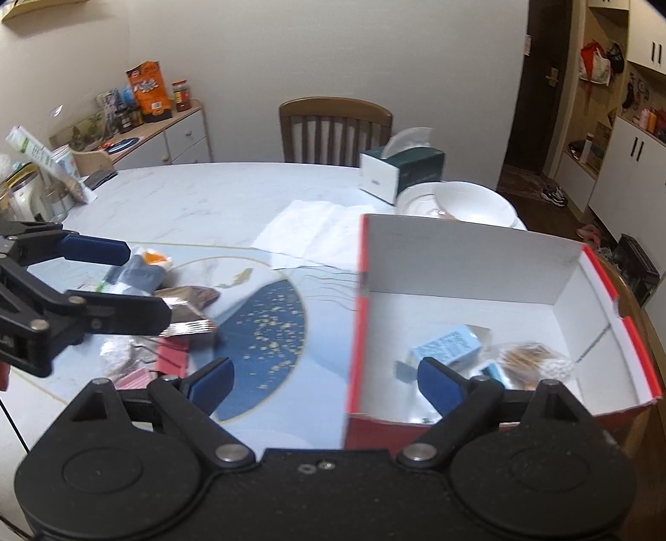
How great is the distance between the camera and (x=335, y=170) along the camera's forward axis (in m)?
0.640

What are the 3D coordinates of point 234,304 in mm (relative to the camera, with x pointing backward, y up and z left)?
(-368, -40, 117)

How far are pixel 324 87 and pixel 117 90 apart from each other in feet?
2.923

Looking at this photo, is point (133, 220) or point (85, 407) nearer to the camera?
point (85, 407)

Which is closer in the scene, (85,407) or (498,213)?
(85,407)

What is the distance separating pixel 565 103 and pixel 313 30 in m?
2.466

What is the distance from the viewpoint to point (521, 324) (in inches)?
13.45

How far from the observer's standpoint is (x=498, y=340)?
326 millimetres

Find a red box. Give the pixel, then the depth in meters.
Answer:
(462, 294), 0.369 meters

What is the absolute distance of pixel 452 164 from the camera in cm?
123.0

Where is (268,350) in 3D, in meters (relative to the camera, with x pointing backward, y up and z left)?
(-0.320, -0.084, 0.068)

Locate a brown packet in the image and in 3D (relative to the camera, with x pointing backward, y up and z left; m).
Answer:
(191, 313), at (-0.301, -0.043, 0.144)

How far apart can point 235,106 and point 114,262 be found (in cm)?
122.5

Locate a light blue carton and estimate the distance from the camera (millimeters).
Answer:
[447, 347], 284 millimeters

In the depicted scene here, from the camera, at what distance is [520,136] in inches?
94.39

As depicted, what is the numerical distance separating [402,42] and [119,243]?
46.28 inches

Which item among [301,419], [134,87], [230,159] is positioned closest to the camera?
[301,419]

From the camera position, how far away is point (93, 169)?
2.381 ft

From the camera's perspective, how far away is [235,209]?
1.743ft

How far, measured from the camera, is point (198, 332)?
0.299 metres
